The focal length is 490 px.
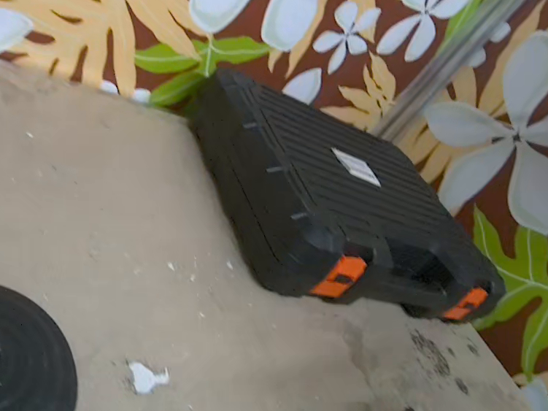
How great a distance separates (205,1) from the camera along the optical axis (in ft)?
1.900

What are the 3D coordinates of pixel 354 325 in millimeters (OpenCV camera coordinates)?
(78, 118, 529)

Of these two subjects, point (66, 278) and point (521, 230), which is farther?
point (521, 230)

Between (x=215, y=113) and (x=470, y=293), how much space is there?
351mm

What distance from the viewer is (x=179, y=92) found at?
2.124 ft

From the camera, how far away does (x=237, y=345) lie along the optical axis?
39.2 centimetres

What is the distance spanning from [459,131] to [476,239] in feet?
0.538

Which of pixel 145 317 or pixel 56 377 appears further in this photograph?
pixel 145 317

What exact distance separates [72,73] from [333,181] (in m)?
0.315

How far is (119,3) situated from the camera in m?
0.524

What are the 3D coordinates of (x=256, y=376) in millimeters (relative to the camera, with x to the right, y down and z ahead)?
(-16, 126, 381)

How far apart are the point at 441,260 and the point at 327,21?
325 millimetres

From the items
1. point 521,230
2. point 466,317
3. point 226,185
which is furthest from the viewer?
point 521,230

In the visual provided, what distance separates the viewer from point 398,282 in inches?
21.28

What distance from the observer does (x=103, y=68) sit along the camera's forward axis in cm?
56.4

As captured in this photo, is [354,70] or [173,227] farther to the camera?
[354,70]

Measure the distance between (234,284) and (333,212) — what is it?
115 millimetres

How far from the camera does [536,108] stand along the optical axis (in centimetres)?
79.2

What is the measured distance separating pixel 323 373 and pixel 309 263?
0.092 meters

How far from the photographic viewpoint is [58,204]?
0.368 metres

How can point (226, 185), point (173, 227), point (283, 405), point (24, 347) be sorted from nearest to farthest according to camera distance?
point (24, 347)
point (283, 405)
point (173, 227)
point (226, 185)

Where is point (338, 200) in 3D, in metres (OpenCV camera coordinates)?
(0.058, -0.003, 0.513)

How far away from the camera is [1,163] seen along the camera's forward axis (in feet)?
1.174
